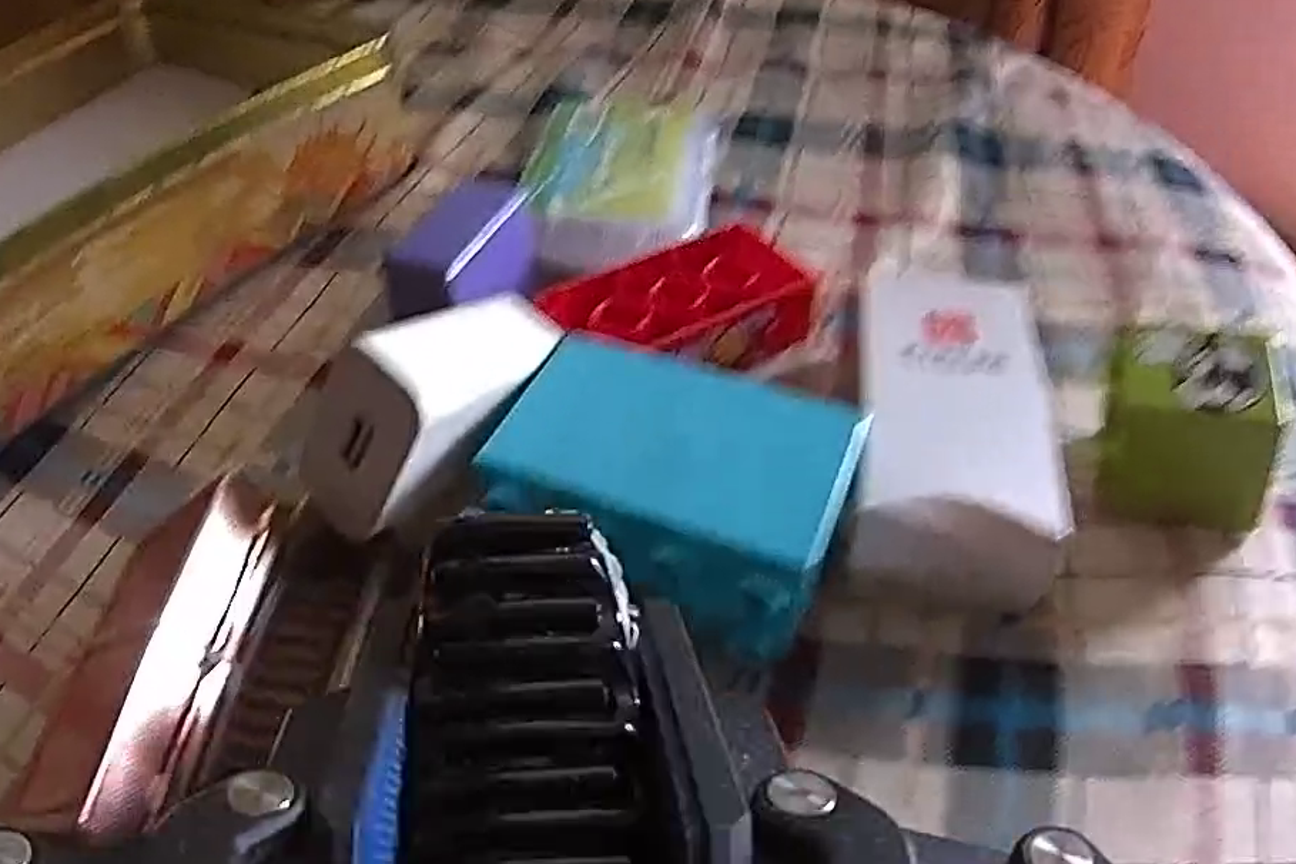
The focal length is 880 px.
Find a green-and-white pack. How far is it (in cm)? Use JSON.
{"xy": [626, 176], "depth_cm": 23.8}
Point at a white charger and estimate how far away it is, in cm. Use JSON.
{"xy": [427, 418], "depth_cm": 14.8}
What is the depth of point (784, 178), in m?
0.278
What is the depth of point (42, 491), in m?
0.206
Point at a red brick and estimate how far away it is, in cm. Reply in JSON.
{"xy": [683, 290], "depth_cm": 20.6}
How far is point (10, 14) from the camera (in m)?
0.882
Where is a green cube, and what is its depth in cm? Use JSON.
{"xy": [1189, 425], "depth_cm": 14.0}
